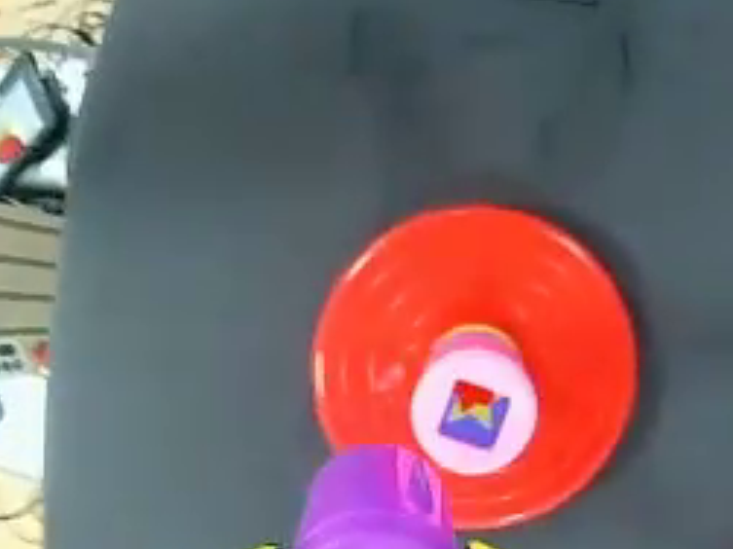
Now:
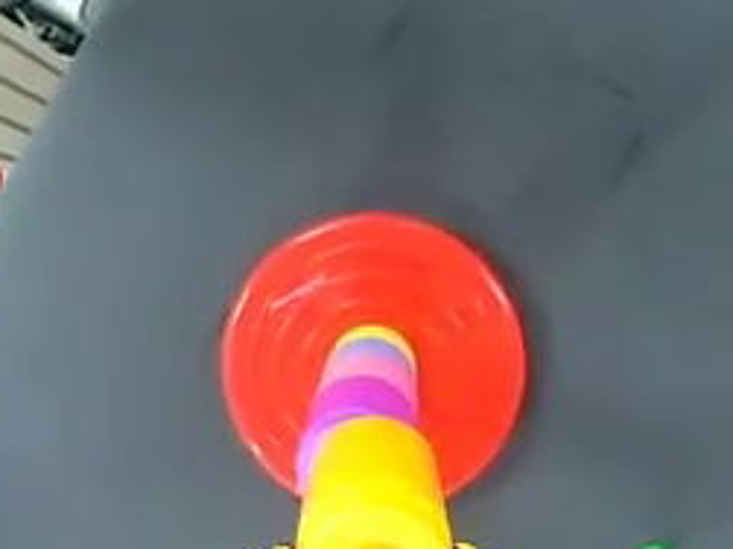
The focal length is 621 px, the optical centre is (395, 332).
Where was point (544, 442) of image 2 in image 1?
[674, 371]
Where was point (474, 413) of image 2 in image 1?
[594, 371]
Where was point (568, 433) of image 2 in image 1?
[693, 352]
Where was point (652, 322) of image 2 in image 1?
[724, 207]
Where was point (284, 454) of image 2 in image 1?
hidden
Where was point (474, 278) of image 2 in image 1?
[536, 237]
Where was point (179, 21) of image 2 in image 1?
[150, 126]
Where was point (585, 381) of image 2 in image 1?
[687, 293]
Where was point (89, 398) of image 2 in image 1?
[211, 515]
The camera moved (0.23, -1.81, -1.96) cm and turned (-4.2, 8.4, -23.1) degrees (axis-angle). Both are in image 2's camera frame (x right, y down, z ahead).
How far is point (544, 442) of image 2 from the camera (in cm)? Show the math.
In image 1: (674, 371)
Lens distortion: too large to triangulate
Estimated depth ≈ 35.7 cm
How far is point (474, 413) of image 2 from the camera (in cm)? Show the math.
In image 1: (594, 371)
Lens distortion: too large to triangulate
Estimated depth ≈ 33.5 cm
